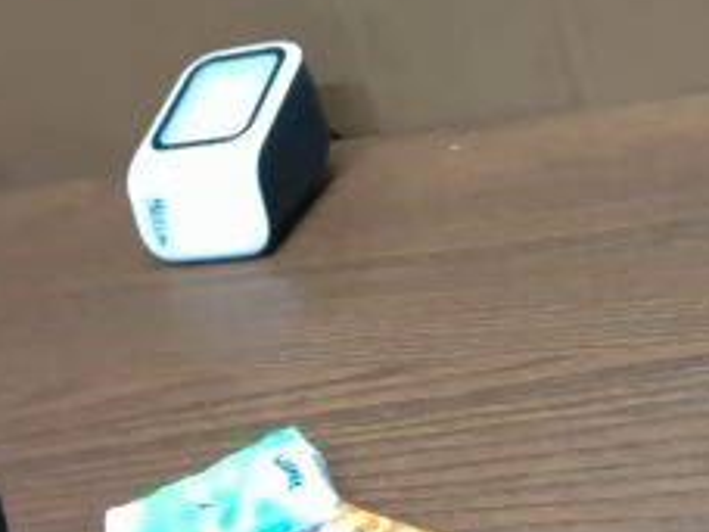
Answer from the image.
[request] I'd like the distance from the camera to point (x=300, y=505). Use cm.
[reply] 36 cm from the camera.
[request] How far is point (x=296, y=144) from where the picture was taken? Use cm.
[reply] That's 63 cm.
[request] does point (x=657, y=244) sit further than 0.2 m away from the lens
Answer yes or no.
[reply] yes
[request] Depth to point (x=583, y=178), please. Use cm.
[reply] Approximately 56 cm.
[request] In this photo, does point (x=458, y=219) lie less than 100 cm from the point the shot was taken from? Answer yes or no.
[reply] yes
